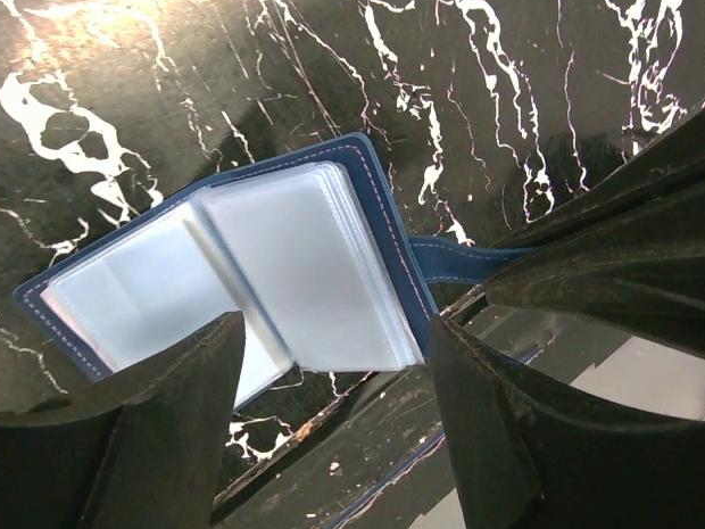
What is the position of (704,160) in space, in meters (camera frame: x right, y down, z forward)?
(0.073, -0.021, 0.093)

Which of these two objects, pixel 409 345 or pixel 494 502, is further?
pixel 409 345

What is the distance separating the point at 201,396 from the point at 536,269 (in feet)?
0.307

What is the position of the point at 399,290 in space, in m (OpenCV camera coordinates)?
(0.018, 0.010, 0.168)

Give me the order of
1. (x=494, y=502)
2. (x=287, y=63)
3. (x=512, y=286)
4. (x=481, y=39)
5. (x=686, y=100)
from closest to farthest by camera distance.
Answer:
(x=494, y=502)
(x=512, y=286)
(x=287, y=63)
(x=481, y=39)
(x=686, y=100)

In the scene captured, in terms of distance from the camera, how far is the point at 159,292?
0.592 ft

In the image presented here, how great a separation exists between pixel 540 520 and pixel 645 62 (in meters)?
0.304

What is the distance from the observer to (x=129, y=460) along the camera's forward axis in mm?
66

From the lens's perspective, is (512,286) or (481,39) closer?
(512,286)

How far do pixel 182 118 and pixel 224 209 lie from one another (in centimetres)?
3.9

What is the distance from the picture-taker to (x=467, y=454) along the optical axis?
10.2cm

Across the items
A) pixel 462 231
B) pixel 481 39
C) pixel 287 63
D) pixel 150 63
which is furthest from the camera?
pixel 462 231

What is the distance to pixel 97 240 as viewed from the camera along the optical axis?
0.556 ft

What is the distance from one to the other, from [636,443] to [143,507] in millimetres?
73

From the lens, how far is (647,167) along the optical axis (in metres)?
0.104

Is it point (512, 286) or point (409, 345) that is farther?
point (409, 345)

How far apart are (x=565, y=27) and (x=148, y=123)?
219 mm

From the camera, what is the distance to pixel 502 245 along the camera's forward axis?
0.455 ft

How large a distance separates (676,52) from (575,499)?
1.088ft

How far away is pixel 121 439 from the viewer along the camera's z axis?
64 mm

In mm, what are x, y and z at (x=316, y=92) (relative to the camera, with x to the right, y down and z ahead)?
(-16, -74, 192)

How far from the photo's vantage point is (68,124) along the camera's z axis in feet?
0.510

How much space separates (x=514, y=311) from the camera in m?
0.299
